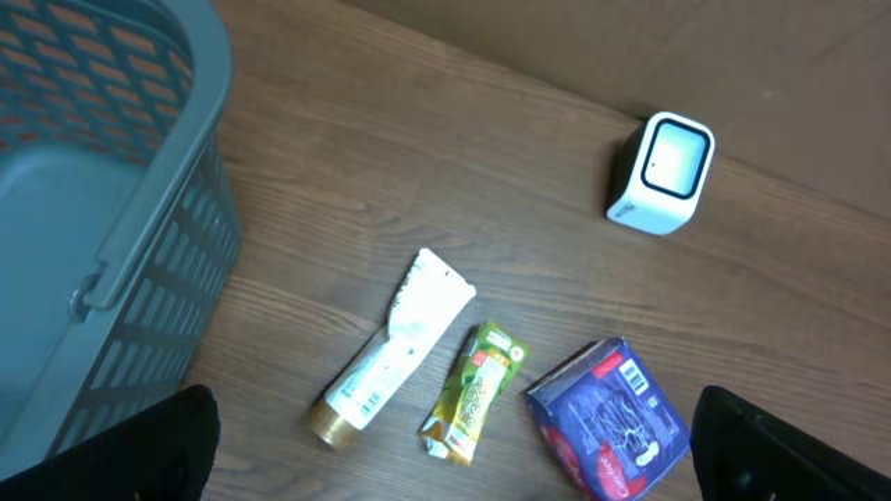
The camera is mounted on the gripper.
How far off are the gripper fingertips from the blue-purple packet located at (610, 425)? Measure in centimeters. Round it. Leave out the unit.
Answer: 41
In the direction the gripper is pointing, how far off is the grey basket located at (121, 234)? Measure in centimeters. Round it. Leave out the unit.
Answer: 11
distance left right from fingers to the grey basket located at (121, 234)? Measure in centimeters. Round it. Leave out the unit. Use signs: + is right.
Answer: -14
